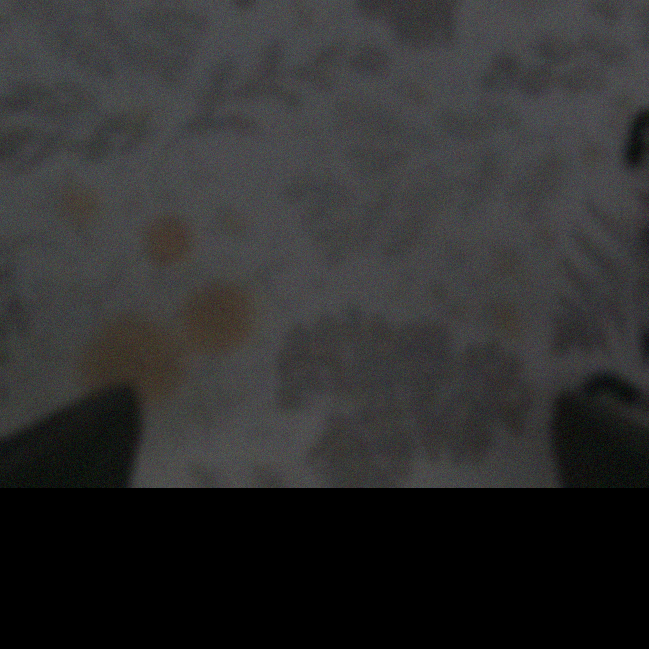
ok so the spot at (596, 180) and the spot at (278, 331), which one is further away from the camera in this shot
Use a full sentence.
Comparing the spot at (278, 331) and the spot at (596, 180), the more distant object is the spot at (596, 180).
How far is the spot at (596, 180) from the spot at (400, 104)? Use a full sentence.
The segment joining the spot at (596, 180) and the spot at (400, 104) has a length of 12.0cm.
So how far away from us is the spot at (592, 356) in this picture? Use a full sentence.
From the viewpoint of this photo, the spot at (592, 356) is 35.8cm away.
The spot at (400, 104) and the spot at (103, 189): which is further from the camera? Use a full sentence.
From the camera's viewpoint, the farther of the spot at (400, 104) and the spot at (103, 189) is the spot at (400, 104).
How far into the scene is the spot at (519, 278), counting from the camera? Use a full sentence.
From the lens, the spot at (519, 278) is about 35.3cm away.
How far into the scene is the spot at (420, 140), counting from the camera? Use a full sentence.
The depth at the spot at (420, 140) is 35.3cm.
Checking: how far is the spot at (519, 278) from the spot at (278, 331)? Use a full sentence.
A string stretched from the spot at (519, 278) to the spot at (278, 331) would measure 12.9cm.
